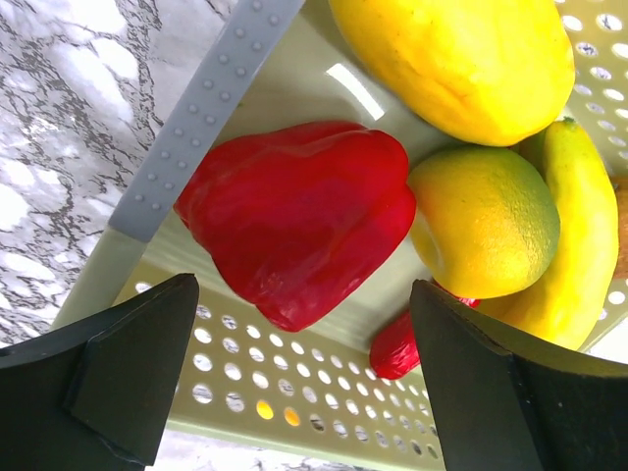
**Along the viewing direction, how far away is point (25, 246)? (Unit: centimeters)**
about 17.1 centimeters

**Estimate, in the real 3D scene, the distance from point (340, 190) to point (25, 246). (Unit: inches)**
about 5.7 inches

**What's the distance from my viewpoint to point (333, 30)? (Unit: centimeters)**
about 15.9 centimeters

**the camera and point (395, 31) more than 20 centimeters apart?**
nope

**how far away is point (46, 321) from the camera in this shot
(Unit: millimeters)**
about 192 millimeters

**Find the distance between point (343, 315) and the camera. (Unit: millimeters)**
about 240 millimeters

